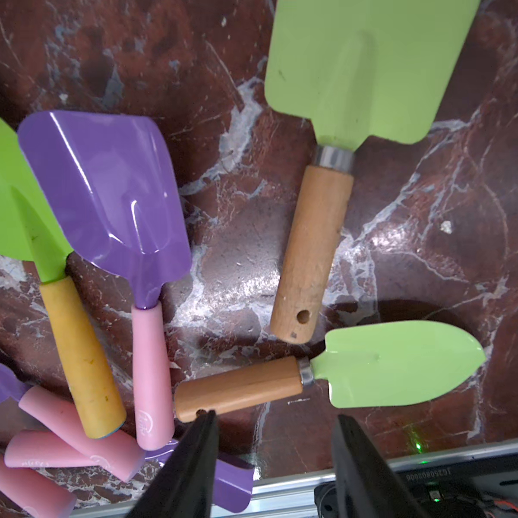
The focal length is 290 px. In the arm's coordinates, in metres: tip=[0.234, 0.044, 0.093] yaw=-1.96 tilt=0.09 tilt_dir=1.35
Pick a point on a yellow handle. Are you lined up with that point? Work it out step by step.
Yellow handle: at (88, 373)
Spot straight below the gripper: (285, 320)
Error right in the image ≈ -0.124 m
Error up in the image ≈ -0.054 m
Image right, in the arm's axes = (cos(yaw), sin(yaw)) = (cos(-1.96), sin(-1.96)) = (-0.379, -0.925)
Image up, in the arm's axes = (-sin(yaw), cos(yaw)) = (0.925, -0.379)
Move = error right · image right + error up · image up = -0.124 · (-0.379, -0.925) + (-0.054) · (0.925, -0.379) = (-0.003, 0.135) m
New position = tip + move = (0.234, 0.044) + (-0.003, 0.135) = (0.231, 0.179) m
Length of the move = √((-0.003)² + 0.135²) = 0.135 m
Lined up (within 0.02 m)? 0.135 ≥ 0.02, so no
